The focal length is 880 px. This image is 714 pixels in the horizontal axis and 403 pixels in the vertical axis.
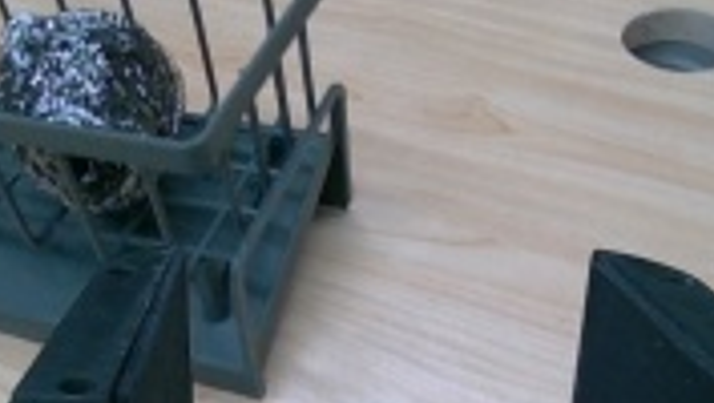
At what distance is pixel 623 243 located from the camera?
1.037 feet

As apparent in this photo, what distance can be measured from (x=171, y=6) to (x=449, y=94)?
0.17m

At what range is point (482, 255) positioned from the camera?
0.32 m

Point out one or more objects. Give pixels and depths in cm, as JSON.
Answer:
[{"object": "ball", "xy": [90, 78], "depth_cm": 25.2}]

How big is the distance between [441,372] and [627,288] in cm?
19.2

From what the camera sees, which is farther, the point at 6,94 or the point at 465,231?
the point at 465,231

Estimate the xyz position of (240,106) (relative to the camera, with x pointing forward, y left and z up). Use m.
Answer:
(0.225, 0.030, 0.024)

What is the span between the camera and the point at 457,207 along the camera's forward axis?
13.23 inches

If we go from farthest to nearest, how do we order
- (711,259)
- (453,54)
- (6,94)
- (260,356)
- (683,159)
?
(453,54)
(683,159)
(711,259)
(260,356)
(6,94)

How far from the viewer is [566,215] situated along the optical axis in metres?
0.33

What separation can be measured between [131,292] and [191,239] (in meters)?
0.20

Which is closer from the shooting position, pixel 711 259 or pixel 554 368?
pixel 554 368

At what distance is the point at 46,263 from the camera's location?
303 mm

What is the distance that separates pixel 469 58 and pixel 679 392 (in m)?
0.34

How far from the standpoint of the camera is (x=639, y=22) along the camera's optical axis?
0.42 metres

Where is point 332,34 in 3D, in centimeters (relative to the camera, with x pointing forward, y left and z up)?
(43.0, 1.2, 7.9)

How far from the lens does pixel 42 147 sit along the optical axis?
22.7cm

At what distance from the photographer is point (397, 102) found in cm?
38.7
